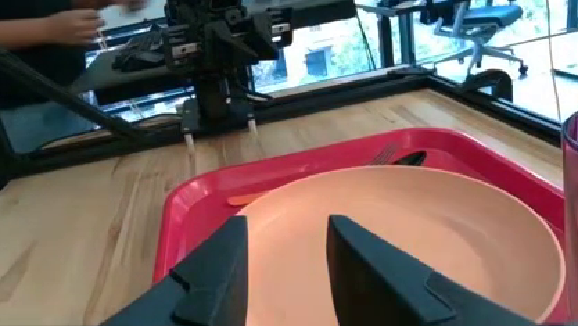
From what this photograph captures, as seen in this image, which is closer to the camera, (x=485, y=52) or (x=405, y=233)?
(x=405, y=233)

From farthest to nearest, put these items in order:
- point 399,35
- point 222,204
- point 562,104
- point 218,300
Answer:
point 399,35 → point 562,104 → point 222,204 → point 218,300

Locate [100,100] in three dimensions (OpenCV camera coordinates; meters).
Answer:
(-0.440, -0.146, 1.019)

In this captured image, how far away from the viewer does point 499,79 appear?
2.252ft

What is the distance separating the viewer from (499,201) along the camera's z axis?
1.235 feet

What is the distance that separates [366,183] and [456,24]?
3.297 meters

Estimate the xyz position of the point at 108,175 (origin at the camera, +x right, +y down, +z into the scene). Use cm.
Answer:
(-27.0, 1.9, 65.7)

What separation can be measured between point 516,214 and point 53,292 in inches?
15.97

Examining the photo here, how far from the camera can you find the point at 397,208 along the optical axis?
1.429 ft

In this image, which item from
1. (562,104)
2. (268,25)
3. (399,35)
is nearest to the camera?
(268,25)

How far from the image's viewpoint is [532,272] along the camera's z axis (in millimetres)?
313

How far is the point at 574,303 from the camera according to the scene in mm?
212

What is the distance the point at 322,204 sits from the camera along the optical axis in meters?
0.443

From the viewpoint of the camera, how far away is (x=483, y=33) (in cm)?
334.5

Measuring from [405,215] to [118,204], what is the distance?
0.351 meters

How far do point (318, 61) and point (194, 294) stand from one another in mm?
3159

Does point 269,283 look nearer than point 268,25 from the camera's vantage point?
Yes

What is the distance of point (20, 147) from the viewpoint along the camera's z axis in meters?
0.730

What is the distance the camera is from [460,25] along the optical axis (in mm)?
3379

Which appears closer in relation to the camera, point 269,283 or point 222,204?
point 269,283

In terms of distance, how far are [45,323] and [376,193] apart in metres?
0.320

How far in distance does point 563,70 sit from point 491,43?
0.515m

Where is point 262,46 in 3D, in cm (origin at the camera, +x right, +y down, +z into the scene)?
(-3.3, -14.3, 55.2)
